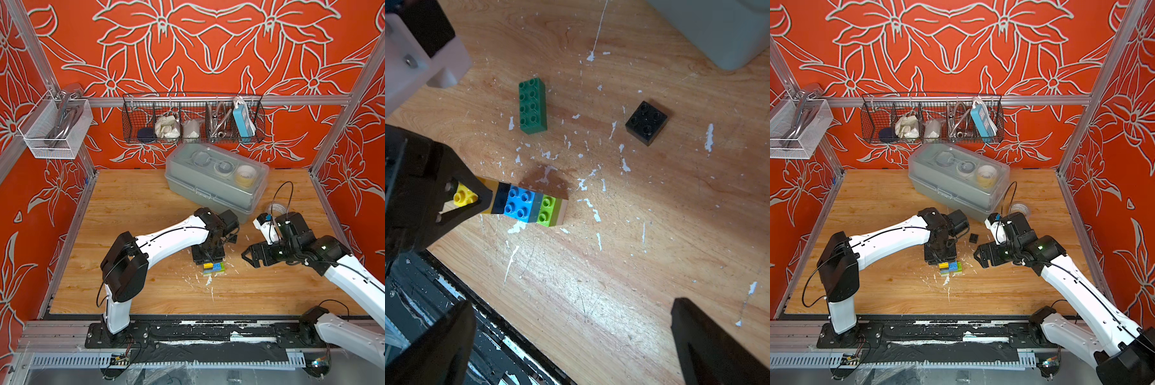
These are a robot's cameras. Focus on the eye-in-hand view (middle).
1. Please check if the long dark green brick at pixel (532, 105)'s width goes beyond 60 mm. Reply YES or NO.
NO
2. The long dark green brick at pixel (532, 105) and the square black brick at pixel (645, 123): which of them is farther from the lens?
long dark green brick
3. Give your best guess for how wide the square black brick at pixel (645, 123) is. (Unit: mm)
34
